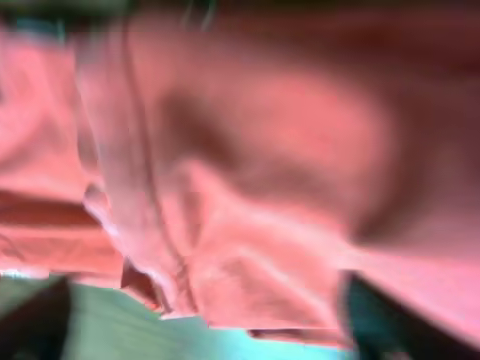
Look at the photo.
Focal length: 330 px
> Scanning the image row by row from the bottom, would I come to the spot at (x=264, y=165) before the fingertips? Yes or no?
No.
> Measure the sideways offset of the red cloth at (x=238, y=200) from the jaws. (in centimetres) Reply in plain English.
Compared with the fingertips, the red cloth at (x=238, y=200) sits off to the side by 1.5 centimeters to the right.
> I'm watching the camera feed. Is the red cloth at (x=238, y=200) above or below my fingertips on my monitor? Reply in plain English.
In the frame, the red cloth at (x=238, y=200) is above the fingertips.
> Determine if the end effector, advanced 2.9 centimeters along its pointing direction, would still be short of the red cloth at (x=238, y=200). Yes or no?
yes
